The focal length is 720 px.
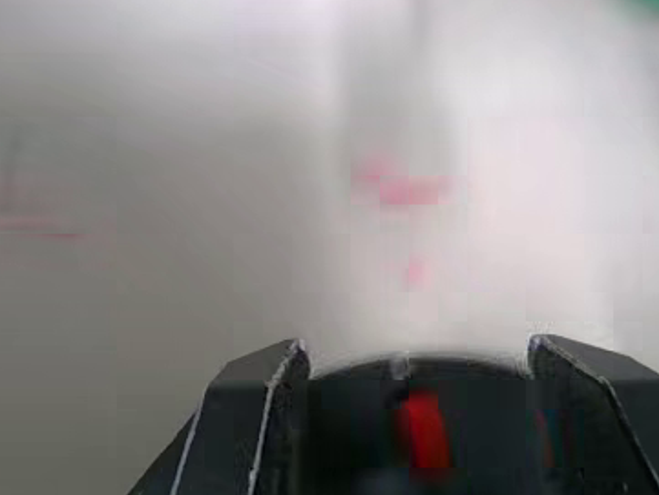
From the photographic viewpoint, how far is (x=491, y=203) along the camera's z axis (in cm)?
16.3

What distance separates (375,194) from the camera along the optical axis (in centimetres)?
16.6

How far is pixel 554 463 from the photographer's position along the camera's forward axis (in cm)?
9.0

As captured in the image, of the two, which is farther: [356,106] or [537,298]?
[356,106]

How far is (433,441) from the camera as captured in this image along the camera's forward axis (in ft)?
0.33

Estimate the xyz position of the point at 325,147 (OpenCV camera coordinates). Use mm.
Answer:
(-1, -24, 175)

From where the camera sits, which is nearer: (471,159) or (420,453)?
(420,453)

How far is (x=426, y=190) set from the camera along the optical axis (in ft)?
0.54

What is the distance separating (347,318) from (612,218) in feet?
0.21

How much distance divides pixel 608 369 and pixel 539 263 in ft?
0.27

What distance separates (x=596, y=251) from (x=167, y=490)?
0.12 m

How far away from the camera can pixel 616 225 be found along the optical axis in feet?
0.52

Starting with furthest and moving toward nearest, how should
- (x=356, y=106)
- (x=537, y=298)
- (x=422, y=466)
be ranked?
(x=356, y=106) > (x=537, y=298) > (x=422, y=466)

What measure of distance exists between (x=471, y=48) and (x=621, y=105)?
0.04 m

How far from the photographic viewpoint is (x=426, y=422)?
103mm

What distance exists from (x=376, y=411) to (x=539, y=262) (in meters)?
0.07

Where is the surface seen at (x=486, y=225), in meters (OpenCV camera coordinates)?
(0.035, -0.005, 0.159)

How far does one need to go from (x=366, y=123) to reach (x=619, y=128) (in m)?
0.06

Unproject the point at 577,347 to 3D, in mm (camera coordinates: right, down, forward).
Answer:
(31, 12, 87)

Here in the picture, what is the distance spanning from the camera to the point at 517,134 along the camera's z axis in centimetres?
17.3

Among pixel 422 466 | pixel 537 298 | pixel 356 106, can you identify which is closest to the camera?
pixel 422 466

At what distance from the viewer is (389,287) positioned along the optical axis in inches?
5.99

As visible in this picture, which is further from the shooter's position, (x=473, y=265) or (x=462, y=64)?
(x=462, y=64)
